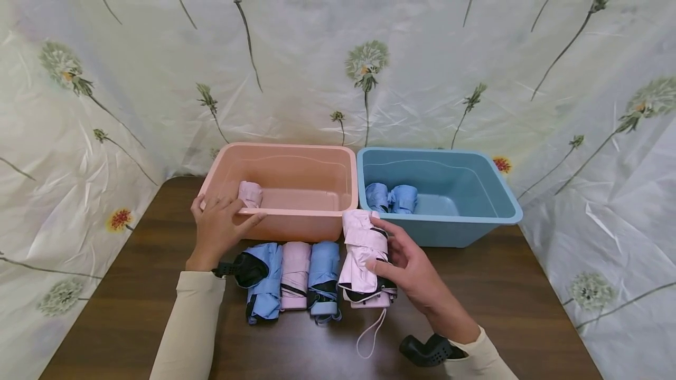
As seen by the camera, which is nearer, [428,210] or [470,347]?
[470,347]

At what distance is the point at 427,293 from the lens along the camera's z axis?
33.0cm

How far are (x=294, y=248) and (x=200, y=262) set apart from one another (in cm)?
20.5

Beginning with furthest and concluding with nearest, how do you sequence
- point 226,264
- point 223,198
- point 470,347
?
1. point 223,198
2. point 226,264
3. point 470,347

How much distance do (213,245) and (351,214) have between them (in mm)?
238

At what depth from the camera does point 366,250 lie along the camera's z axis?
1.226 feet

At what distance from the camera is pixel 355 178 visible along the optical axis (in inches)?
22.16

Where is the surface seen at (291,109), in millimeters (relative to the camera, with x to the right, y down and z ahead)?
(-78, -210, 608)

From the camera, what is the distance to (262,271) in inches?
20.67

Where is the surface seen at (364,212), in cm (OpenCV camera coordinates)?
(6.4, 4.0, 41.9)

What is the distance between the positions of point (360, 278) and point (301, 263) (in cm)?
23.7

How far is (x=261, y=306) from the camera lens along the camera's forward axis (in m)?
0.49

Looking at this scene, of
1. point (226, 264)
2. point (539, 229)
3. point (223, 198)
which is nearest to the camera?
point (226, 264)

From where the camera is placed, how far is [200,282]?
407 millimetres

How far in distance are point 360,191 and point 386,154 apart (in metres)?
0.16

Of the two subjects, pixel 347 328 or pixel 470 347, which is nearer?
pixel 470 347

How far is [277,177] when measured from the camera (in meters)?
0.72

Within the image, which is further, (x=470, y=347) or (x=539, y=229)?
(x=539, y=229)

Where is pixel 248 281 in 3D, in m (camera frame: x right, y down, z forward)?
(-0.147, 0.195, 0.506)

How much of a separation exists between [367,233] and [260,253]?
255 mm

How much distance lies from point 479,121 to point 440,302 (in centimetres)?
54.0

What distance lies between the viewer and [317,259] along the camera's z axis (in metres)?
0.57

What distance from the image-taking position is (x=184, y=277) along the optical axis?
0.41 m
